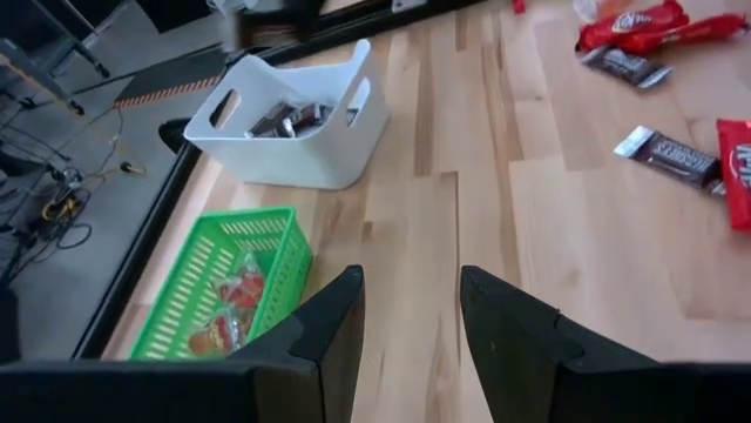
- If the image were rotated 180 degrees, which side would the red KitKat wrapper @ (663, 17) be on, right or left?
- left
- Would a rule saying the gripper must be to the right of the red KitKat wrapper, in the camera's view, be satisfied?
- no
